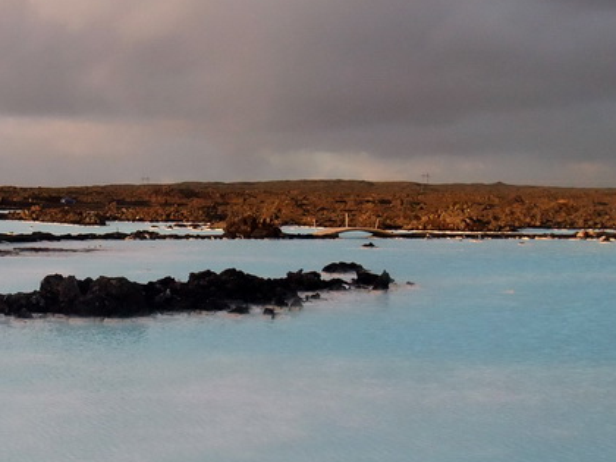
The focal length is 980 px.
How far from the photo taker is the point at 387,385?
9.43 meters

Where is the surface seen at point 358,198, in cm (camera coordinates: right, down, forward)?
(348, -229, 7087)

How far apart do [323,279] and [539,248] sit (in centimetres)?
1415

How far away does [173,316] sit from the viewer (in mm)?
13452

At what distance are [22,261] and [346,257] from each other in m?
8.15

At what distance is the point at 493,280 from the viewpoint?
2019 cm

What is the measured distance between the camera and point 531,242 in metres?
32.9

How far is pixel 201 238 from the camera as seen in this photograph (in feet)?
107

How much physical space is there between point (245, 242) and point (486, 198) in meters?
44.9

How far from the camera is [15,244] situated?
26105mm

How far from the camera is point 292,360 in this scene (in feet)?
34.4

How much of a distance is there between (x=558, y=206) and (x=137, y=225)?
21.4m

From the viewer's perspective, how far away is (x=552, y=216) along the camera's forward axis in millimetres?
46166

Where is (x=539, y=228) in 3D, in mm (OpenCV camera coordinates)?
(9414, -116, 42415)

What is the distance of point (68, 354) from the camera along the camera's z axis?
34.0 ft

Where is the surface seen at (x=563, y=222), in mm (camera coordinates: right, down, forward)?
(10948, -376, 44667)
